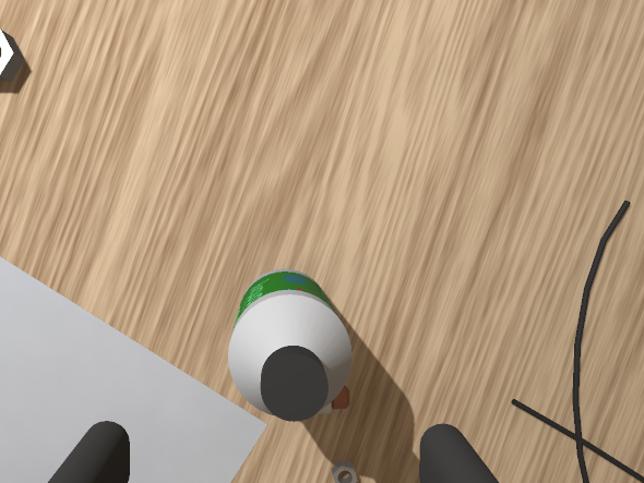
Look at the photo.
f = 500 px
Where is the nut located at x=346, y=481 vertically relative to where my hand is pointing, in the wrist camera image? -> down: 14 centimeters
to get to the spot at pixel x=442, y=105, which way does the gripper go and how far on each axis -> right: 12 centimeters / up: 13 centimeters / forward: 24 centimeters
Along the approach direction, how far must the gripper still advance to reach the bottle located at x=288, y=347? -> roughly 10 centimeters
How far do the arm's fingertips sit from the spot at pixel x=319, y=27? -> roughly 31 centimeters
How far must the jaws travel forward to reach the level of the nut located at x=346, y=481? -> roughly 23 centimeters
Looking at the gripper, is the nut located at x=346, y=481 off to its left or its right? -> right
